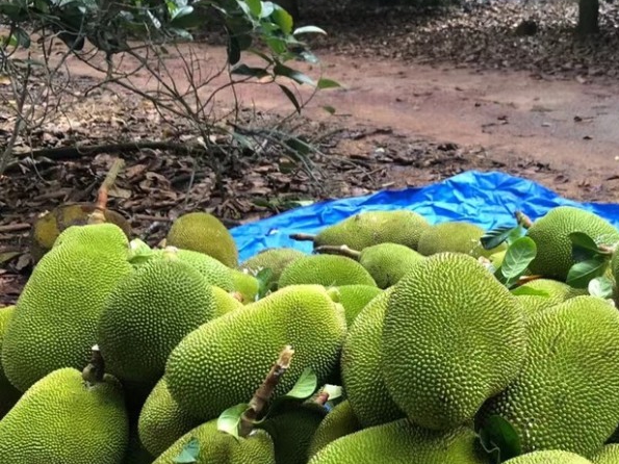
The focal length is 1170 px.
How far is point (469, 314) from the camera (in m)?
1.632
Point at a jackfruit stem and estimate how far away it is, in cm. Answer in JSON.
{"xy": [264, 394], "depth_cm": 176.2}
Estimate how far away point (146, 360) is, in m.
2.020
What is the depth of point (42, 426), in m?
2.008
